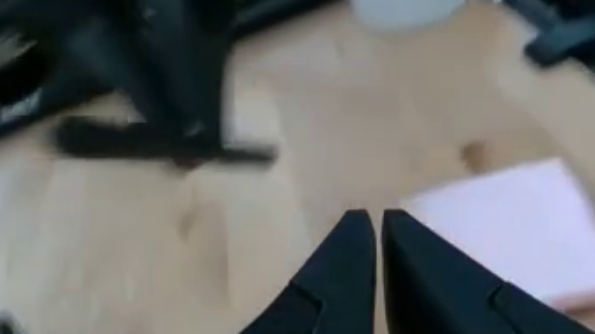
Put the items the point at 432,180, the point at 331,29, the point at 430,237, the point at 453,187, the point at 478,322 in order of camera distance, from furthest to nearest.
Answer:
the point at 331,29 → the point at 432,180 → the point at 453,187 → the point at 430,237 → the point at 478,322

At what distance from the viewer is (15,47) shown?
226mm

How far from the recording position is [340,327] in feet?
0.21

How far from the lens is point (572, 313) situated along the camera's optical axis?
0.747 feet

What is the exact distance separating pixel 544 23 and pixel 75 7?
31.0cm

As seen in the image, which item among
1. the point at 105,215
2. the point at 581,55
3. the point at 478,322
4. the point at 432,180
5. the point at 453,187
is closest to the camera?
the point at 478,322

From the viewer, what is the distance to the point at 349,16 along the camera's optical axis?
48.4 cm

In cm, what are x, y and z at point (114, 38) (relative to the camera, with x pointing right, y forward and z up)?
(-5.9, 18.7, 4.2)

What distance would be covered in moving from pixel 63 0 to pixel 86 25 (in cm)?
1.1

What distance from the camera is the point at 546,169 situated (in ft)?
0.88

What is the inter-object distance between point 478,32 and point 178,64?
0.28 metres

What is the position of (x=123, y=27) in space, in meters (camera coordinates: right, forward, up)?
(-0.058, 0.190, 0.046)

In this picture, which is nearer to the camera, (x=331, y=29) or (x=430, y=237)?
(x=430, y=237)

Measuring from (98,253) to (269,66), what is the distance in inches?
7.72

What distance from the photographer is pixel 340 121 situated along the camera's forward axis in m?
0.38

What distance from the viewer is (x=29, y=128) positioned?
1.760 ft

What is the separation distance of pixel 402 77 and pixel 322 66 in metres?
0.07

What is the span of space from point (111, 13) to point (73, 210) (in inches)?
10.02

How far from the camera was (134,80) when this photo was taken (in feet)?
0.60

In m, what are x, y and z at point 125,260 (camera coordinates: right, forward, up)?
(-0.103, 0.352, -0.055)

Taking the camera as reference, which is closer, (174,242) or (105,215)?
(174,242)

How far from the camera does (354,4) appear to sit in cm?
45.5

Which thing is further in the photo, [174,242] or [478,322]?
[174,242]
